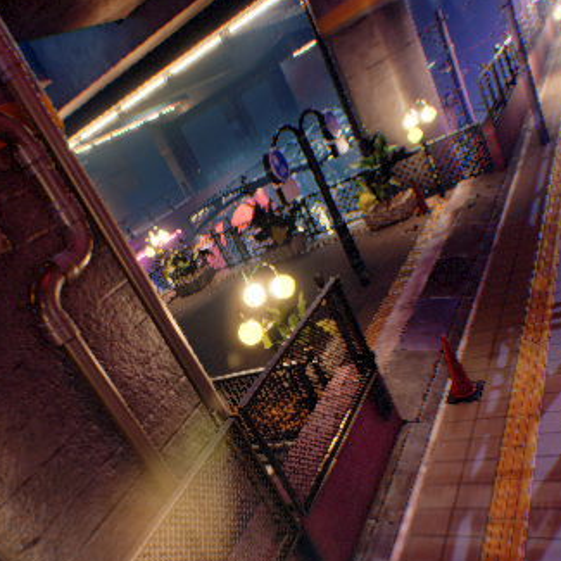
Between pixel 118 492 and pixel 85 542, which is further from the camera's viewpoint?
pixel 118 492

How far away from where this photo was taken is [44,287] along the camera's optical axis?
454 cm

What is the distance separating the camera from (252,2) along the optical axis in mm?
16400

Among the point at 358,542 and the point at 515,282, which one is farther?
the point at 515,282

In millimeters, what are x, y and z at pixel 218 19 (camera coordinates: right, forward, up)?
(-1866, 16944, 7053)

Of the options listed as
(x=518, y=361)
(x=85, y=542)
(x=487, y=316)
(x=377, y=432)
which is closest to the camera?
(x=85, y=542)

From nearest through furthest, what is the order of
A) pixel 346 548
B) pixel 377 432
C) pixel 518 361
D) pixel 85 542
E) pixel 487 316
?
1. pixel 85 542
2. pixel 346 548
3. pixel 377 432
4. pixel 518 361
5. pixel 487 316

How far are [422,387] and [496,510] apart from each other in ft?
7.88

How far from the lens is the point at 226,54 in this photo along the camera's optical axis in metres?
49.7

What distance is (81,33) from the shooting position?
17092 mm

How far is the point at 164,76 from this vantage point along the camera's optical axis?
19.1 m

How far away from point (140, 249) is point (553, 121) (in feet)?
83.2

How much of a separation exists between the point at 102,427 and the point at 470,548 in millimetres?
3516

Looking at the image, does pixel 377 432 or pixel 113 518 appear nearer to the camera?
pixel 113 518

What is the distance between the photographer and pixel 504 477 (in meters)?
5.36

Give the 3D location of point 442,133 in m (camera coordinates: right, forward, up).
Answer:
(4.49, 17.25, 3.92)

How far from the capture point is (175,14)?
51.8 ft

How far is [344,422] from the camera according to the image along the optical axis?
5.31 metres

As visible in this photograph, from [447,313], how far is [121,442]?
18.8ft

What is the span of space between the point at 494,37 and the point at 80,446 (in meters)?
39.8

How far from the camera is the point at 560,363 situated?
6692 mm

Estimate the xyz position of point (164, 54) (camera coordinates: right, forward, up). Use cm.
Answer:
(-362, 1799, 662)

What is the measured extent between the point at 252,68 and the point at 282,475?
49.1 metres
